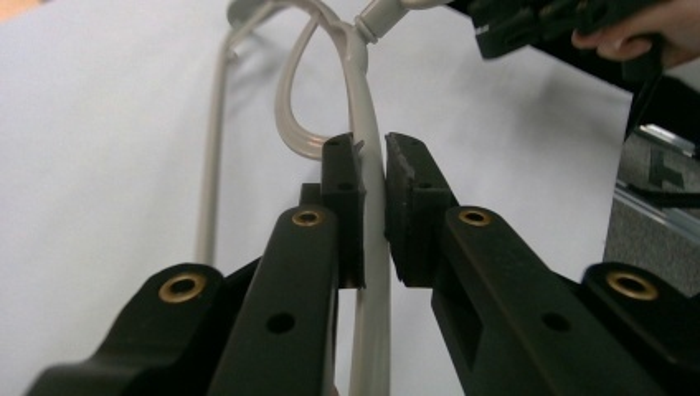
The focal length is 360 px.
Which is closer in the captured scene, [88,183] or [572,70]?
[88,183]

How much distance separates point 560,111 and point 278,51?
282mm

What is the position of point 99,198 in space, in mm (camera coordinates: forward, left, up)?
(229, 160, -1)

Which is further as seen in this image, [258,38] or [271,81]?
[258,38]

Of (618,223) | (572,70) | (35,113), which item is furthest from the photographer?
(618,223)

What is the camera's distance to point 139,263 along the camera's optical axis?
0.212 m

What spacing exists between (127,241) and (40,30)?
223 millimetres

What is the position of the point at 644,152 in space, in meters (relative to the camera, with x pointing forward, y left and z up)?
(1.386, -1.160, 0.175)

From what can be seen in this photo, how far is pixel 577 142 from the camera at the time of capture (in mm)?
333

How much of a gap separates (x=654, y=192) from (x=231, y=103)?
1507 millimetres

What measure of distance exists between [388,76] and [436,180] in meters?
0.274

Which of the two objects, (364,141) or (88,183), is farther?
(88,183)

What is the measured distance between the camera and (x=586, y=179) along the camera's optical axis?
311 millimetres

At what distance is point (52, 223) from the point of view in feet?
0.707

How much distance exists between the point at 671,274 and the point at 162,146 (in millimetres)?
1485

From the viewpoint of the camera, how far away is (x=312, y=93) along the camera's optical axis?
310mm

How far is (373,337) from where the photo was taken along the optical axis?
0.288ft

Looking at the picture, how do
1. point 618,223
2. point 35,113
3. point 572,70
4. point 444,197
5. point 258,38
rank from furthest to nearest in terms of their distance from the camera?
point 618,223
point 572,70
point 258,38
point 35,113
point 444,197

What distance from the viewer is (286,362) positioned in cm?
4.7

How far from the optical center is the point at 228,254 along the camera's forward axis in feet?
0.733

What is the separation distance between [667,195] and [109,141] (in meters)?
1.587

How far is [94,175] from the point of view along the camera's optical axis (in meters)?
0.237

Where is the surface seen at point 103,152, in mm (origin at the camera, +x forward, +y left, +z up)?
(247, 170, 31)
